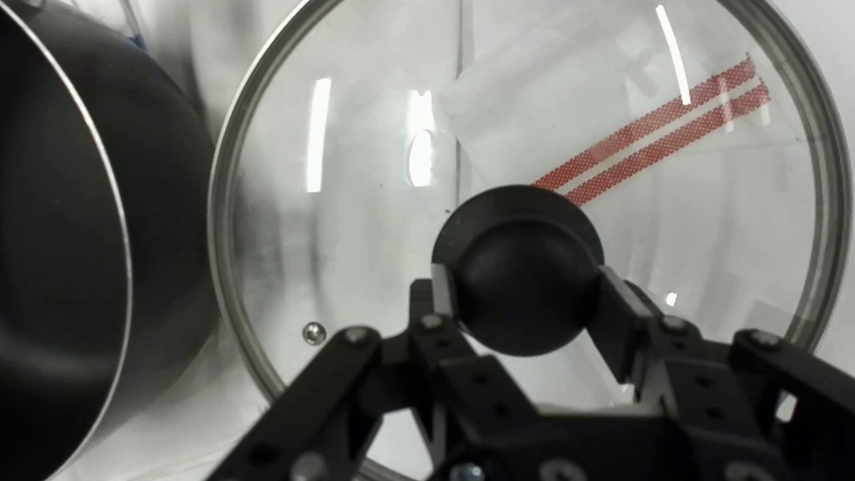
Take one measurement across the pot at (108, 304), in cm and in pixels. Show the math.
Real span ≈ 18.6 cm
Edges: (108, 29), (108, 433)
Span in the image = 433 - 29 = 404 px
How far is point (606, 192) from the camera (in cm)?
27.8
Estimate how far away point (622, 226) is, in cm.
28.0
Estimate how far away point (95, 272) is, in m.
0.324
